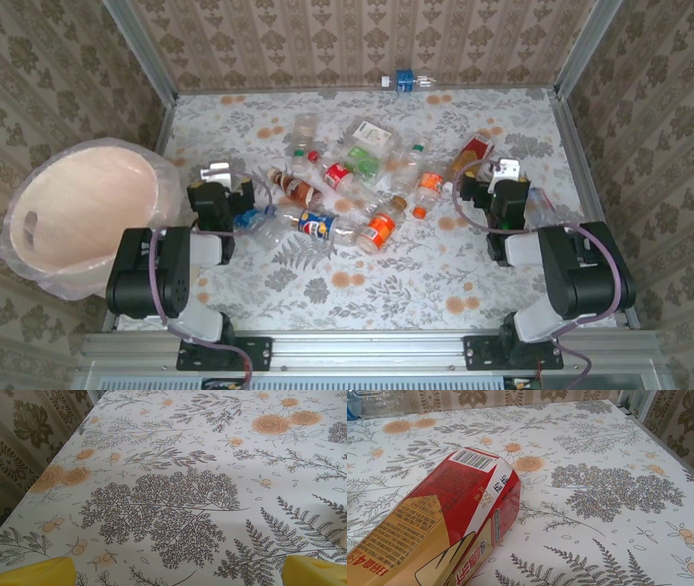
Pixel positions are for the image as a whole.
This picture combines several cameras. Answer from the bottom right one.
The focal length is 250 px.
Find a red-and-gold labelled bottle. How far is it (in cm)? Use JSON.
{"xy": [439, 535], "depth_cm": 14.0}
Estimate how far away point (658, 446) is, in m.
0.309
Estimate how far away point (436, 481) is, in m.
0.168
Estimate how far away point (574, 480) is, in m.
0.267
